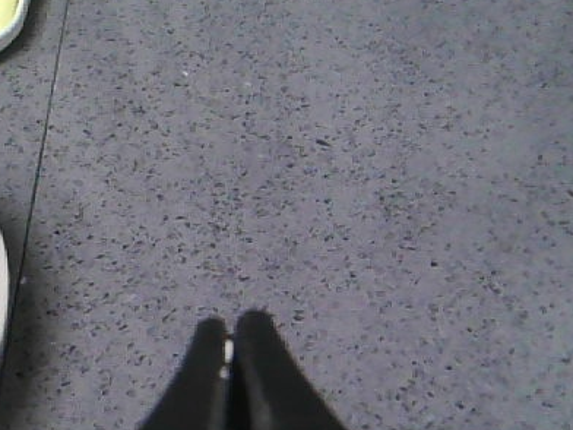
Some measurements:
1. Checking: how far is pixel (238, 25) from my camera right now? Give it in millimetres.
372mm from the camera.
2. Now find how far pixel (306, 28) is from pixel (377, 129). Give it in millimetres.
I get 82mm.
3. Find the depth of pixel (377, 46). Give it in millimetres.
Around 360mm.
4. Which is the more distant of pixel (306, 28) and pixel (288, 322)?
Pixel (306, 28) lies farther out.
